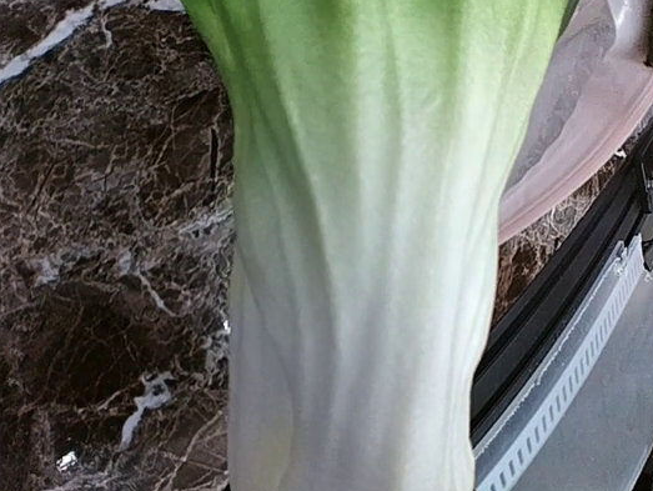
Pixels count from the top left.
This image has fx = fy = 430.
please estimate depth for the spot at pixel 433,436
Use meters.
0.055 meters
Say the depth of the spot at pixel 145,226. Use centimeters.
12.9 centimeters
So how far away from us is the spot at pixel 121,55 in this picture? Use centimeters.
12.2 centimeters
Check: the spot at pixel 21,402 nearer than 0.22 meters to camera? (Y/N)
Y
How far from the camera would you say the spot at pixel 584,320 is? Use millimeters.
292 millimeters
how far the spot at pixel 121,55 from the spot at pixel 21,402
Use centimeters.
11.6 centimeters
